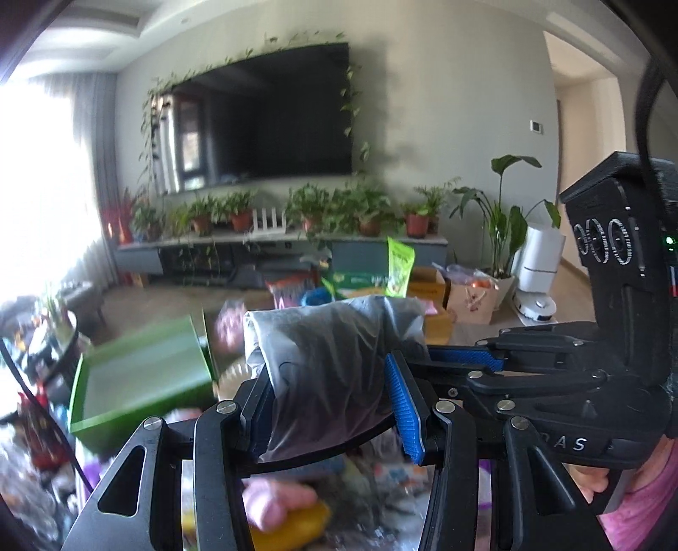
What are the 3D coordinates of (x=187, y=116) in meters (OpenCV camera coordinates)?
(-1.136, -1.308, 1.417)

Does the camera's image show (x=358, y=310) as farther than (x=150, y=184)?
No

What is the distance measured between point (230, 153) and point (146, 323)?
4.288 ft

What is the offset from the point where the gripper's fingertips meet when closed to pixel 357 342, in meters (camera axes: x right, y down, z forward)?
(0.009, -0.012, -0.021)

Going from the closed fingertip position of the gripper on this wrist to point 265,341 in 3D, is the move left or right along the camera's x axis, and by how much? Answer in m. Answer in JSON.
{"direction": "left", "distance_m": 0.028}

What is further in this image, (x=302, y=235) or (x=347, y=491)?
(x=302, y=235)

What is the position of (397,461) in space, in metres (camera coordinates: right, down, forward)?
(0.071, 0.203, 0.255)

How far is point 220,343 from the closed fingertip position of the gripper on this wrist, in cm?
34.5

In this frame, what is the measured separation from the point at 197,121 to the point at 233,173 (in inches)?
22.05

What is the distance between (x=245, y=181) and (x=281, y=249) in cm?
55.5

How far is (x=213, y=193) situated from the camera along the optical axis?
66.35 inches

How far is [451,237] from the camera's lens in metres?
1.593

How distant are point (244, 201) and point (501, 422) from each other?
5.718ft

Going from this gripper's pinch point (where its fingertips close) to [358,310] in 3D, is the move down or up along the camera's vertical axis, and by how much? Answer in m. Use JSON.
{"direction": "up", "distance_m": 0.025}

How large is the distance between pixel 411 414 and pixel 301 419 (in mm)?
44

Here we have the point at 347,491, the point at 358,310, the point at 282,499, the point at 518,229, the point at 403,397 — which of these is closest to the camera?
the point at 403,397

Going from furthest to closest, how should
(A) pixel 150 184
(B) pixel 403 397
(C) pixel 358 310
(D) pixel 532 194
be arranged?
(A) pixel 150 184 > (D) pixel 532 194 > (C) pixel 358 310 > (B) pixel 403 397

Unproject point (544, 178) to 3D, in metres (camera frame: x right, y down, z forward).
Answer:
(1.498, -0.801, 1.320)

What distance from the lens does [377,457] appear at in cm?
26.7

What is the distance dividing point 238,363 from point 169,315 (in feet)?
5.182

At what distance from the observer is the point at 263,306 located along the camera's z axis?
1.698 ft

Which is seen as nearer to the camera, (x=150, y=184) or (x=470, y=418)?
(x=470, y=418)

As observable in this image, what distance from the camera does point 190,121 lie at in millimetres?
1434

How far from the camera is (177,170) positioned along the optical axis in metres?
1.628

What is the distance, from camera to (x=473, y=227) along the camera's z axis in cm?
153.8

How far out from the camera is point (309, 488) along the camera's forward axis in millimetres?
202

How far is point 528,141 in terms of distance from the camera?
1.234m
